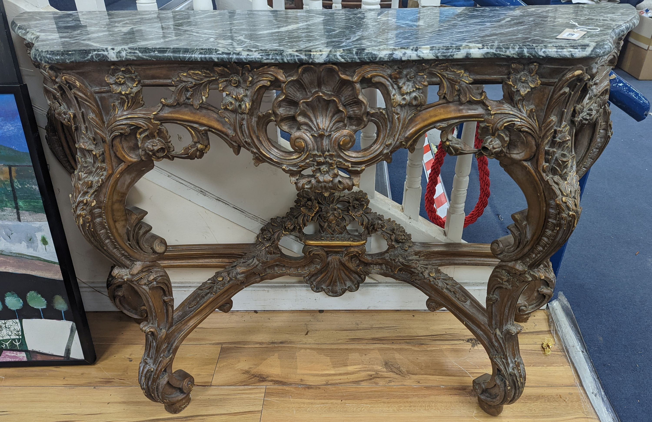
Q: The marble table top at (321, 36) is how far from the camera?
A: around 4.4 ft
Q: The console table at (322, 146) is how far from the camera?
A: around 4.3 ft
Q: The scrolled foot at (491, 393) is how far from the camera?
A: around 5.5 ft
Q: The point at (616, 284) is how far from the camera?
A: around 6.8 ft
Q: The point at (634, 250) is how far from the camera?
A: around 7.3 ft
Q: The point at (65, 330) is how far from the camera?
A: around 6.0 ft
